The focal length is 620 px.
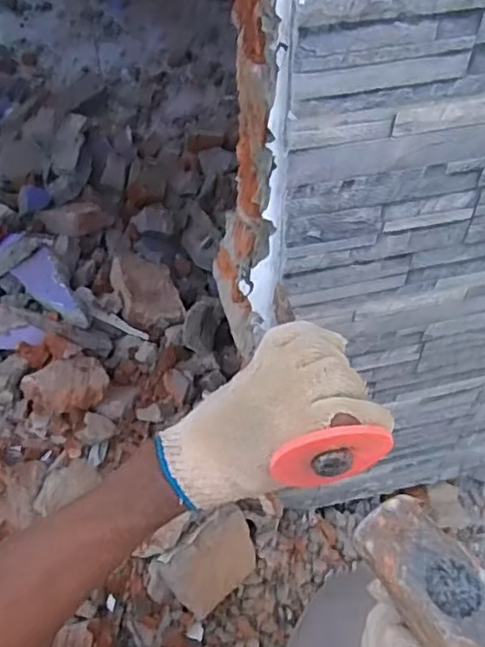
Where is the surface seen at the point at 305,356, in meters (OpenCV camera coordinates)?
(0.040, 0.022, 0.400)

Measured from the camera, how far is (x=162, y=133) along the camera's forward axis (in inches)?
58.22

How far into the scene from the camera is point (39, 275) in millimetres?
912

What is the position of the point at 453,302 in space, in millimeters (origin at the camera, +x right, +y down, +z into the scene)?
(201, -20, 585)

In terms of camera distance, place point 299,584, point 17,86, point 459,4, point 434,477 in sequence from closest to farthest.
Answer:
point 459,4 < point 299,584 < point 434,477 < point 17,86

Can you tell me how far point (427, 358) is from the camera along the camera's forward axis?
0.656 m

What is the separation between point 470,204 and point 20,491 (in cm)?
56.3

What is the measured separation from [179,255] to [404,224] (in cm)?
73.2

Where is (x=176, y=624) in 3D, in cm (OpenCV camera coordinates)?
(-8.0, 36.5, 74.6)

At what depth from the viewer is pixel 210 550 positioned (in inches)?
30.07

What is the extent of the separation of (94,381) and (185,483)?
41.2 centimetres

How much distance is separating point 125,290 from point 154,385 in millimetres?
164

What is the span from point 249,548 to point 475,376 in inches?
14.37

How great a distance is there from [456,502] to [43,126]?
44.08 inches

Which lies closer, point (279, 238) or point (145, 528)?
point (145, 528)

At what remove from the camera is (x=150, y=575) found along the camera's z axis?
2.485ft

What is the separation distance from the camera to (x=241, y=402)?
0.411 m

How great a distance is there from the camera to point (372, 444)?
39.2 centimetres

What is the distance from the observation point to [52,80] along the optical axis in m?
1.589

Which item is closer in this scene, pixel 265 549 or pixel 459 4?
pixel 459 4

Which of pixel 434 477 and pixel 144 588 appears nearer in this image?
pixel 144 588

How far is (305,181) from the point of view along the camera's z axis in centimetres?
43.4

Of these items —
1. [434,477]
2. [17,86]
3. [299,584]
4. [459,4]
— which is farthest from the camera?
[17,86]
